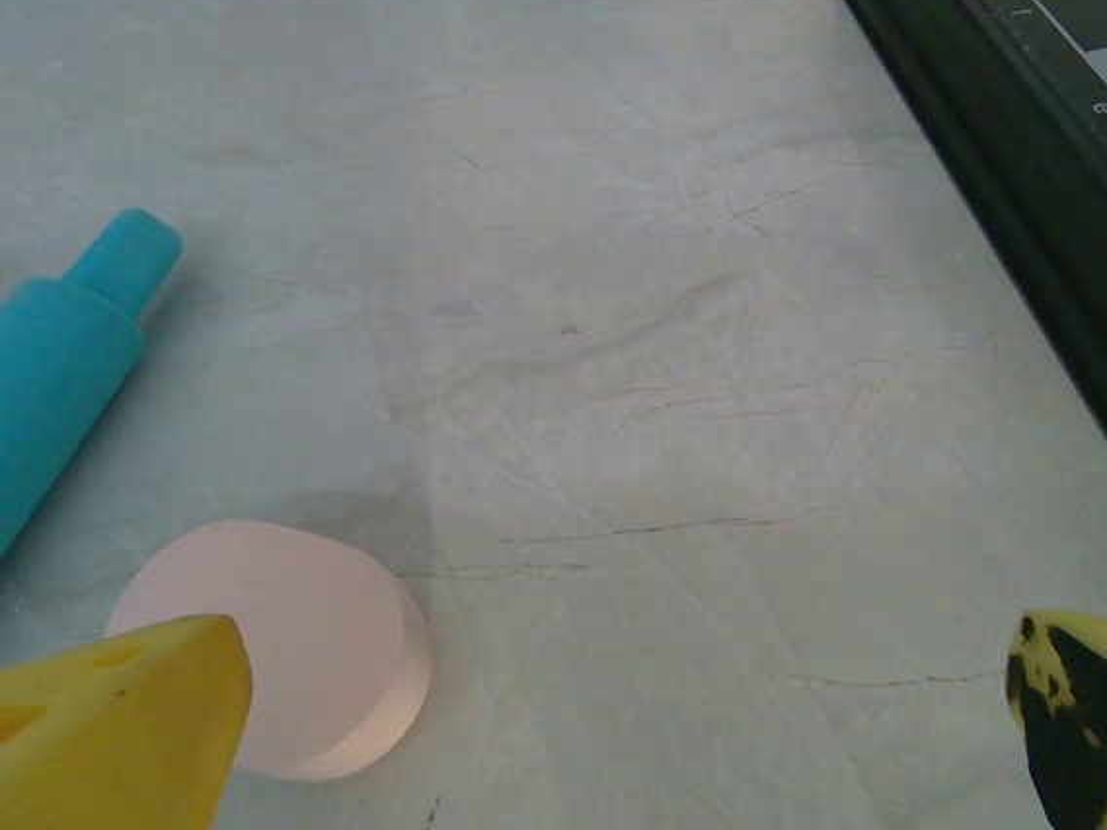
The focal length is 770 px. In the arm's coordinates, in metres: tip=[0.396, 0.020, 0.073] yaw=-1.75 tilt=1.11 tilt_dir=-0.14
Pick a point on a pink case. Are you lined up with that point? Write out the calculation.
Pink case: at (275, 643)
Where the gripper would land, going straight down: (657, 754)
Gap right in the image ≈ -0.067 m
Gap up in the image ≈ 0.015 m
Image right, in the arm's axes = (cos(yaw), sin(yaw)) = (cos(-1.75), sin(-1.75)) = (-0.178, -0.984)
Image up, in the arm's axes = (-sin(yaw), cos(yaw)) = (0.984, -0.178)
Move = gap right * image right + gap up * image up = -0.067 * (-0.178, -0.984) + 0.015 * (0.984, -0.178) = (0.027, 0.063) m
Goal = tip + move = (0.396, 0.020) + (0.027, 0.063) = (0.423, 0.083) m
Distance to move = sqrt(0.027^2 + 0.063^2) = 0.069 m
Lined up (within 0.02 m)? 0.069 >= 0.02, so no
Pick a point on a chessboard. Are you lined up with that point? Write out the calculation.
Chessboard: at (1053, 150)
Where the gripper would land, going straight down: (657, 754)
Gap right in the image ≈ 0.100 m
Gap up in the image ≈ 0.118 m
Image right, in the arm's axes = (cos(yaw), sin(yaw)) = (cos(-1.75), sin(-1.75)) = (-0.178, -0.984)
Image up, in the arm's axes = (-sin(yaw), cos(yaw)) = (0.984, -0.178)
Move = gap right * image right + gap up * image up = 0.100 * (-0.178, -0.984) + 0.118 * (0.984, -0.178) = (0.098, -0.119) m
Goal = tip + move = (0.396, 0.020) + (0.098, -0.119) = (0.494, -0.099) m
Distance to move = sqrt(0.098^2 + (-0.119)^2) = 0.154 m
Lined up (within 0.02 m)? 0.154 >= 0.02, so no
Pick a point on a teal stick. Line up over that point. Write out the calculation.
Teal stick: at (69, 365)
Where the gripper would land, going straight down: (657, 754)
Gap right in the image ≈ -0.137 m
Gap up in the image ≈ 0.083 m
Image right, in the arm's axes = (cos(yaw), sin(yaw)) = (cos(-1.75), sin(-1.75)) = (-0.178, -0.984)
Image up, in the arm's axes = (-sin(yaw), cos(yaw)) = (0.984, -0.178)
Move = gap right * image right + gap up * image up = -0.137 * (-0.178, -0.984) + 0.083 * (0.984, -0.178) = (0.106, 0.120) m
Goal = tip + move = (0.396, 0.020) + (0.106, 0.120) = (0.502, 0.140) m
Distance to move = sqrt(0.106^2 + 0.120^2) = 0.160 m
Already lined up (within 0.02 m)? 0.160 >= 0.02, so no
